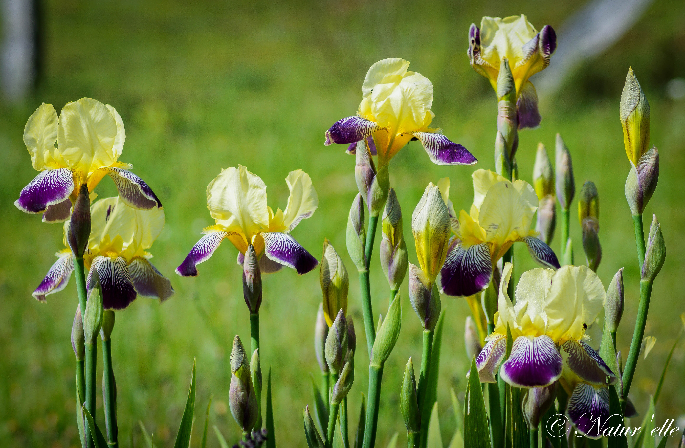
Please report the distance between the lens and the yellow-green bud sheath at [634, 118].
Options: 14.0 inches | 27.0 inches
14.0 inches
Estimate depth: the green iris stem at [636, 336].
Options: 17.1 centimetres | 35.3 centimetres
35.3 centimetres
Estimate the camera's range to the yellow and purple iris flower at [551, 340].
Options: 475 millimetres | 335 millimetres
335 millimetres
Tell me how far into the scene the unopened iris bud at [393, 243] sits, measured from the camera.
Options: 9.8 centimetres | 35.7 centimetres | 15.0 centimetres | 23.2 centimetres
35.7 centimetres
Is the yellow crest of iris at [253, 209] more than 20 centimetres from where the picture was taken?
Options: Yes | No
Yes
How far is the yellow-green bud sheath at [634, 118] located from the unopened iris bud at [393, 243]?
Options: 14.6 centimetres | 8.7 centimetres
14.6 centimetres
